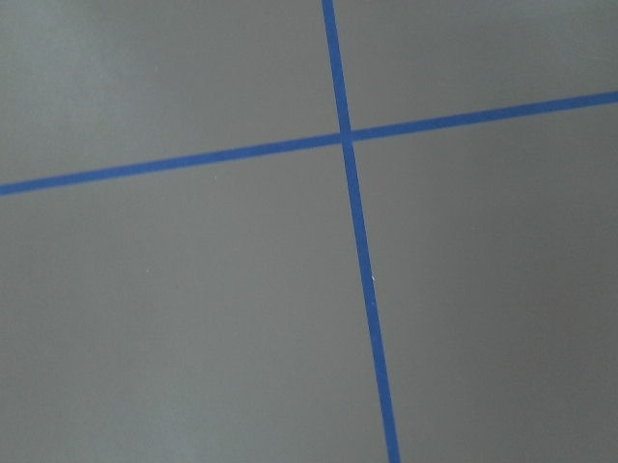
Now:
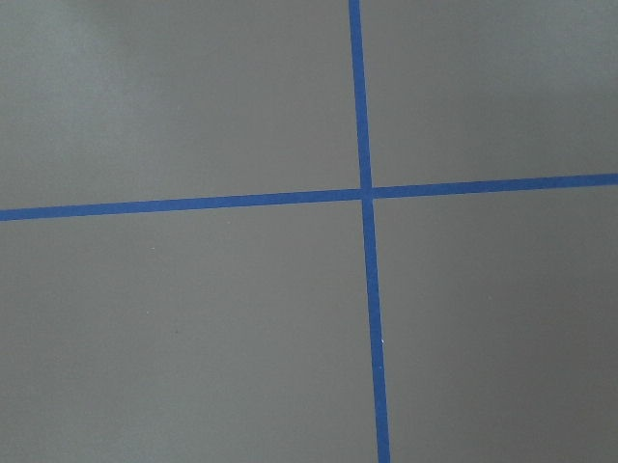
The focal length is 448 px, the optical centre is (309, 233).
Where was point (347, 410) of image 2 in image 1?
[343, 345]
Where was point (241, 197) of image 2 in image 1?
[226, 151]
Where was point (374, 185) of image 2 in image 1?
[353, 128]
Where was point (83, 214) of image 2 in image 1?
[76, 182]
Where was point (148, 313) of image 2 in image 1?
[147, 270]
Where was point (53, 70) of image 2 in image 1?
[32, 45]
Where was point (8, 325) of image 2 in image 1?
[17, 294]
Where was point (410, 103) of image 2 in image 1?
[383, 44]
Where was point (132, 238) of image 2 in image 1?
[125, 201]
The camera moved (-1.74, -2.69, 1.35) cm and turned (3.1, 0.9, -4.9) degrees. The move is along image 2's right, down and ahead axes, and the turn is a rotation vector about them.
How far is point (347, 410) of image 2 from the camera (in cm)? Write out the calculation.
Same point in image 1: (343, 345)
Lens distortion: small
Corrected for the turn = (343, 345) rotated by (-3.1, -0.9, 4.9) degrees = (326, 373)
Parallax in y = 373 - 410 = -37 px
Pixels from centre = 373 - 233 = 140 px
Depth = (focal length × move down - pixels from centre × move ahead) / parallax = (448 × (-2.69) - 140 × 1.35) / (-37) = (-1205.12 - 189) / (-37) = -1394.12 / (-37) = 37.7 cm
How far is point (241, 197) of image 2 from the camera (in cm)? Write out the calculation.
Same point in image 1: (226, 151)
Lens distortion: small
Corrected for the turn = (226, 151) rotated by (-3.1, -0.9, 4.9) degrees = (226, 169)
Parallax in y = 169 - 197 = -28 px
Pixels from centre = 169 - 233 = -64 px
Depth = (focal length × move down - pixels from centre × move ahead) / parallax = (448 × (-2.69) - (-64) × 1.35) / (-28) = (-1205.12 - (-86.4)) / (-28) = -1118.72 / (-28) = 40.0 cm
